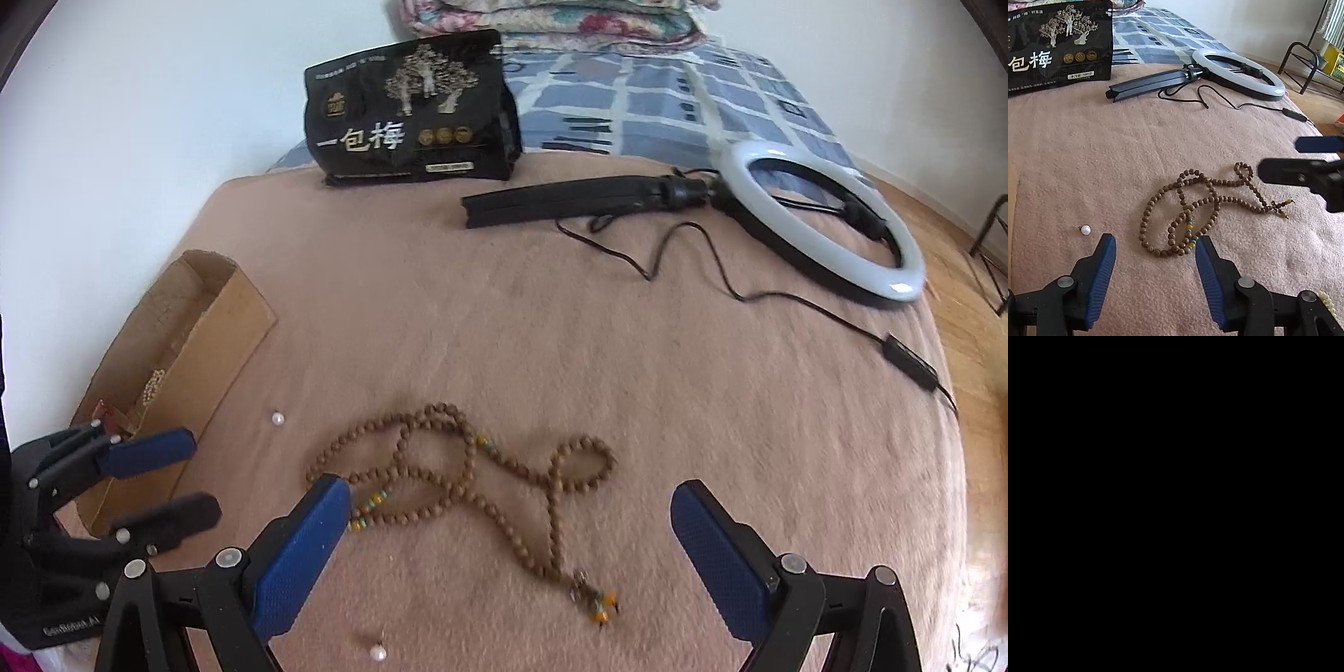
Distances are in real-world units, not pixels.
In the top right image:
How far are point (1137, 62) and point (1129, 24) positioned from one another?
429 mm

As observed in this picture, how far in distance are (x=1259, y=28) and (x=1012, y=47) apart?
192.5 cm

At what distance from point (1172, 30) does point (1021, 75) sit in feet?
2.252

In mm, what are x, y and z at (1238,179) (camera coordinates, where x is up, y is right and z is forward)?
(-14, 79, 271)

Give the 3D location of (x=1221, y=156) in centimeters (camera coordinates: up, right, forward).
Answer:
(1.7, 6.1, 29.4)

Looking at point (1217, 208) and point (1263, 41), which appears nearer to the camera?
point (1217, 208)

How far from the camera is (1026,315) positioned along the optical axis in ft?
0.173

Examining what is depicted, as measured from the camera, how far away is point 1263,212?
0.246 meters

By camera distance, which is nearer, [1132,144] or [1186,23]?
[1132,144]

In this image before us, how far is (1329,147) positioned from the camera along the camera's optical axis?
0.186 m

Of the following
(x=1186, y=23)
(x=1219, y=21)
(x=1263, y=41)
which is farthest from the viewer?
(x=1263, y=41)

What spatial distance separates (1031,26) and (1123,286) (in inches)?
15.26

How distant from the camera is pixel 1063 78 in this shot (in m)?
0.313

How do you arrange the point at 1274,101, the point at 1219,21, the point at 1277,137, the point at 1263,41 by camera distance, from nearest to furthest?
the point at 1277,137
the point at 1274,101
the point at 1219,21
the point at 1263,41

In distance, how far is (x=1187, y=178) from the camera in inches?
9.96

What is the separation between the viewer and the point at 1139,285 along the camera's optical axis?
0.165 m

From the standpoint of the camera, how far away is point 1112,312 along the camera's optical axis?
0.471ft

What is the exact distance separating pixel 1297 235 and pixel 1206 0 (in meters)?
1.650

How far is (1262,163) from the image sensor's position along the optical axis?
0.499 ft

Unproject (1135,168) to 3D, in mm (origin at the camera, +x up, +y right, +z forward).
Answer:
(-1, -46, 246)

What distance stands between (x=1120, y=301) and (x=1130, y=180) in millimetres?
126

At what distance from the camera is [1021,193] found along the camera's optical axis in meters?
0.190

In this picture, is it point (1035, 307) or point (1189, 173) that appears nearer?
point (1035, 307)
